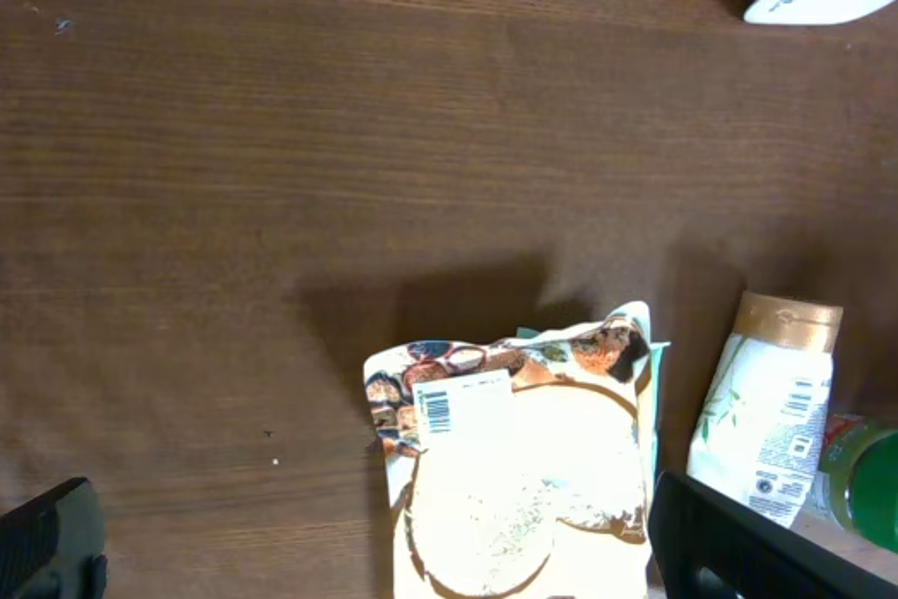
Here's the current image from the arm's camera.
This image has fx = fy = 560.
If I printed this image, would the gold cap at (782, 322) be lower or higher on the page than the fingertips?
Higher
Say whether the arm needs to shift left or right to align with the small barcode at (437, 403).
right
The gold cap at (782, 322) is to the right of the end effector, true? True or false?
True
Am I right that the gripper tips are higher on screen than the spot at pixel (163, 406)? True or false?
False
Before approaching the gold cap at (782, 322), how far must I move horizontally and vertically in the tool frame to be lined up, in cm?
right: 22.4 and down: 6.9
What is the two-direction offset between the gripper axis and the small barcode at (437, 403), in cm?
right: 2.9 and down: 9.3
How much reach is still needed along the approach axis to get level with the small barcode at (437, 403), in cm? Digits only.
15.9
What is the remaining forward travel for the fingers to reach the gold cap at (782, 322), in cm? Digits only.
20.2
